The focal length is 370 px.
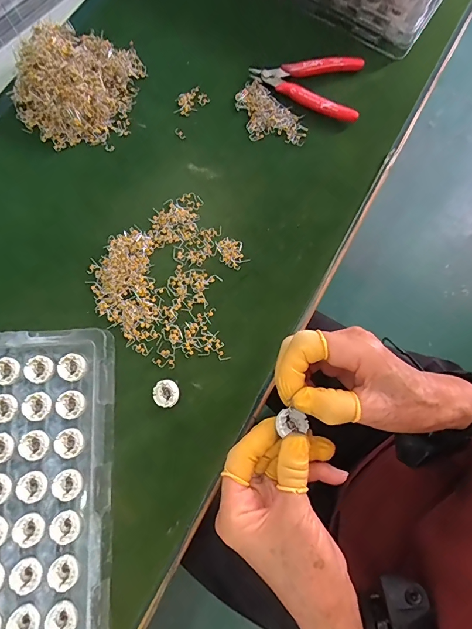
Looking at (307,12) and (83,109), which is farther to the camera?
(307,12)

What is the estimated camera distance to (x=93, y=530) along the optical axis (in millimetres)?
287

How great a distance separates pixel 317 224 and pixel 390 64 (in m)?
0.231

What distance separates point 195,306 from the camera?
34.8 centimetres

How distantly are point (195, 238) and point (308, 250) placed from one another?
0.111m

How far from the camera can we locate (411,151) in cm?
123.1

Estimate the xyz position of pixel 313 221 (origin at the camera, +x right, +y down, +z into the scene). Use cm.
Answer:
(7.7, -9.4, 37.3)

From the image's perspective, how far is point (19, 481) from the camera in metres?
0.296

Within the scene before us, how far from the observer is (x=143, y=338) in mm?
339

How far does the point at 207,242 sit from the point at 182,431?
17.8 centimetres

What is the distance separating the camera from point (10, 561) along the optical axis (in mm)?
283

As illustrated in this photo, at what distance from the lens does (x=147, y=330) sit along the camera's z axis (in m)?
0.341

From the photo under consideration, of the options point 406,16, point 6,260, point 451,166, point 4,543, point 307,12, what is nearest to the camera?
point 4,543

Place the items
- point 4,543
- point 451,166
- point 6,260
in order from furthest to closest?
point 451,166
point 6,260
point 4,543

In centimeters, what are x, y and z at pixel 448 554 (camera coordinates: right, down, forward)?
(14.6, 16.5, 25.5)

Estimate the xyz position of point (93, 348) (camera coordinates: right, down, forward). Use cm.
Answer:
(-12.3, 3.0, 32.1)

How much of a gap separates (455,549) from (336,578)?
9.2cm

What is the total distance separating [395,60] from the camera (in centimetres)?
42.8

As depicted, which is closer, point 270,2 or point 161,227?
point 161,227

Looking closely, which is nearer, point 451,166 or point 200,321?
point 200,321

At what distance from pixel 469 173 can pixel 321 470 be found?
4.370 ft

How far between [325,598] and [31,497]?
230 millimetres

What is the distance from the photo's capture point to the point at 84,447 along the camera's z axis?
0.307 meters
